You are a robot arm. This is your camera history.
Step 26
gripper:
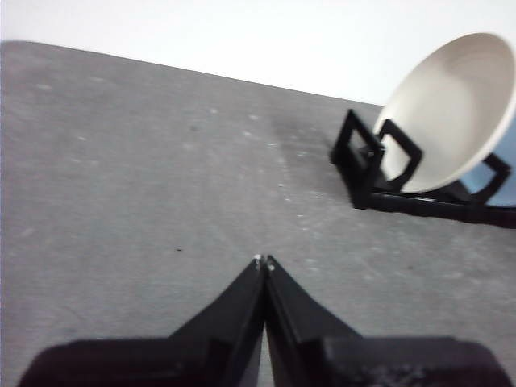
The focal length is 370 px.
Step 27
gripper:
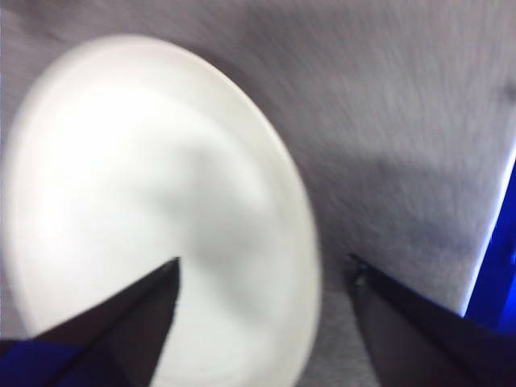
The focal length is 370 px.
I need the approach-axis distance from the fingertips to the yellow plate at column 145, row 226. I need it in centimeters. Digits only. 7.3
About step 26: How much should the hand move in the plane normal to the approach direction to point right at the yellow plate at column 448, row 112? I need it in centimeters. right 22.9, then up 0.6
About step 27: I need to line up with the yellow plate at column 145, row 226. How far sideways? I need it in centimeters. left 6.7
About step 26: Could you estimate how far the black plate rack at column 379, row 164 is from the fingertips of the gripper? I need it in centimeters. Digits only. 31.2
